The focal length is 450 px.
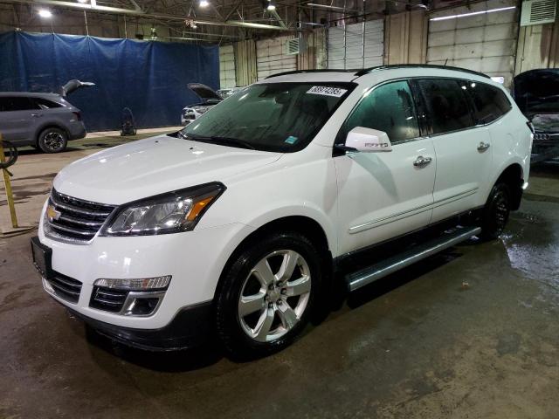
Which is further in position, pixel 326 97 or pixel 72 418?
pixel 326 97

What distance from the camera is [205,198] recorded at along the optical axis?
87.5 inches

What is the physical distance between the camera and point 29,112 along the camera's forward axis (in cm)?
1082

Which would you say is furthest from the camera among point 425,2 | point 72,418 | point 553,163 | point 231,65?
point 231,65

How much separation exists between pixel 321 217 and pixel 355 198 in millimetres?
305

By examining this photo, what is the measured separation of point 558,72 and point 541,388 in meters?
6.82

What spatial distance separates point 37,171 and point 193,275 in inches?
318

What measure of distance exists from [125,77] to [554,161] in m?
14.7

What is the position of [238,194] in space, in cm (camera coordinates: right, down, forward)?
(-21, -8, 230)

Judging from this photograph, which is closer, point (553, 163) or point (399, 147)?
point (399, 147)

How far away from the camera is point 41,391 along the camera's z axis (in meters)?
2.34

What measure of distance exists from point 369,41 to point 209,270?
17861 millimetres

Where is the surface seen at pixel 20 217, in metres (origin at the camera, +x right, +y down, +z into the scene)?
(-3.14, 0.10, 5.46)

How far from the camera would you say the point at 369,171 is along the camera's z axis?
289cm

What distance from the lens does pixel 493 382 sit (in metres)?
2.37

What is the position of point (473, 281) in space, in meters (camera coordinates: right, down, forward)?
(1.56, 0.58, 3.62)

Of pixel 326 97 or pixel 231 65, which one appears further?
pixel 231 65

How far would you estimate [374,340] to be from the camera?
2773 mm

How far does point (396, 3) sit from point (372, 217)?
15995 millimetres

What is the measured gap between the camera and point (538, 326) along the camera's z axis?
292 cm

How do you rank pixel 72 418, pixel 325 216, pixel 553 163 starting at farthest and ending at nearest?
pixel 553 163 > pixel 325 216 > pixel 72 418

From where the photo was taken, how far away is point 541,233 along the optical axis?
4746mm

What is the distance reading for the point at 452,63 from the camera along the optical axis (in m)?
15.3
